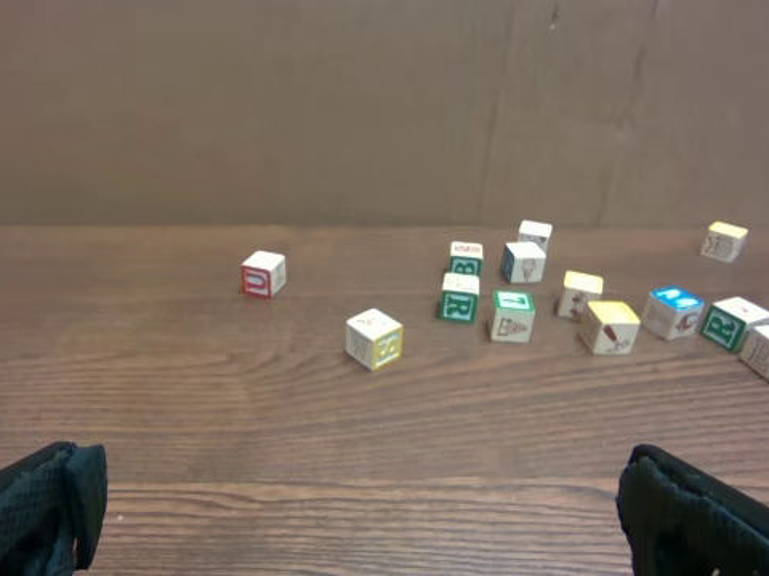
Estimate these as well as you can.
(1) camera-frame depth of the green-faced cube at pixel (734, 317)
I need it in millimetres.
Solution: 402 millimetres
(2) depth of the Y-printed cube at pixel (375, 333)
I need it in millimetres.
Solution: 378 millimetres
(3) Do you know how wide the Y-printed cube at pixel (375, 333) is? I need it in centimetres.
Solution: 4.2 centimetres
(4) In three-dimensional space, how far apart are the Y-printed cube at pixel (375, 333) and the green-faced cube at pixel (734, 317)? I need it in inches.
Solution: 11.1 inches
